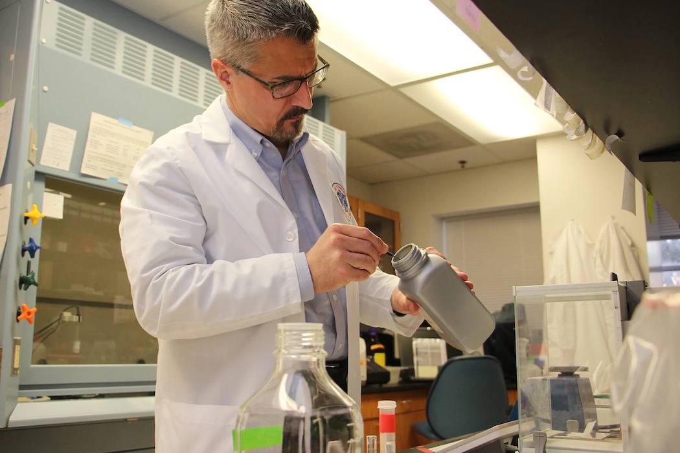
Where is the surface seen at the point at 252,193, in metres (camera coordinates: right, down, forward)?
(-0.16, -0.06, 1.11)

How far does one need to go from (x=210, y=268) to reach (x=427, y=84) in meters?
2.55

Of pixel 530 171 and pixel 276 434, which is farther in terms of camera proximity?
pixel 530 171

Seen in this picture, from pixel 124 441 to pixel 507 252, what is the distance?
3500mm

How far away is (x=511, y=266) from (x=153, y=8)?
10.7 feet

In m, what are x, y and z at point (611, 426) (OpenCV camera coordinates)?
(0.44, 0.32, 0.96)

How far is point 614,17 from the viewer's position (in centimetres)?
60

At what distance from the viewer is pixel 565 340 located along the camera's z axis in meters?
1.19

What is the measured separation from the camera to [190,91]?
2.50 metres

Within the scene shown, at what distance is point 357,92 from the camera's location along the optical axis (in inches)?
133

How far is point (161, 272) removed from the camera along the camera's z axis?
92cm

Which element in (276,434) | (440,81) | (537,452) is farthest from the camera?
(440,81)

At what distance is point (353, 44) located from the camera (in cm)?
279

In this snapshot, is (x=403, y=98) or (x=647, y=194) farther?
(x=403, y=98)

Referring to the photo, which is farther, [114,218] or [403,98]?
[403,98]

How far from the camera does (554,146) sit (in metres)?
4.02

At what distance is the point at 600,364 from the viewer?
3.79 feet

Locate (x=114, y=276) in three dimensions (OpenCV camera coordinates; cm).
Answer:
(-85, 19, 223)

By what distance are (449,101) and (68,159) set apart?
2.20 m

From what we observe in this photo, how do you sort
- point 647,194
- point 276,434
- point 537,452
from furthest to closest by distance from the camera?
point 647,194, point 537,452, point 276,434

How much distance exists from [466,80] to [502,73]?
7.4 inches

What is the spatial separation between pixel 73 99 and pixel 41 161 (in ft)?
0.80

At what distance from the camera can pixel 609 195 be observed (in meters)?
3.74
